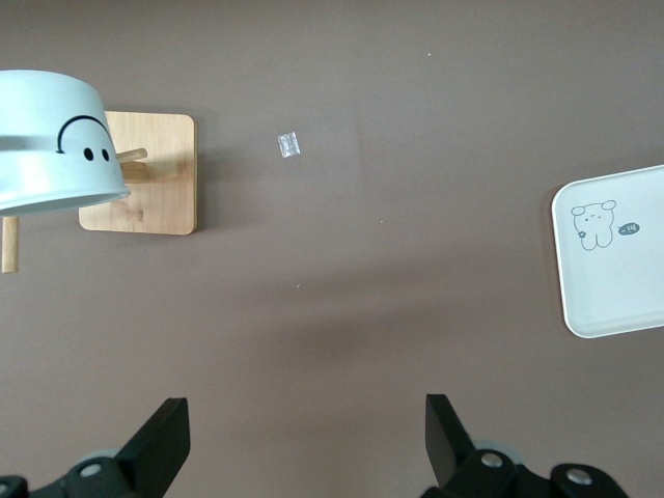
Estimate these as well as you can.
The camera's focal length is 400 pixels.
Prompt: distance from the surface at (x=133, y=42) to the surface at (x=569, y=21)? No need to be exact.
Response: 0.57 m

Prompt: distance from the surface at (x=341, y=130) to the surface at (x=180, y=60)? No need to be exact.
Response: 0.23 m

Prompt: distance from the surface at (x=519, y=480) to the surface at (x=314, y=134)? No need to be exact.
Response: 0.49 m

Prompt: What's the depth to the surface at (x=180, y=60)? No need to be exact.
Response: 0.53 m

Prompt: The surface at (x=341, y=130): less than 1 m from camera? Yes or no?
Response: Yes

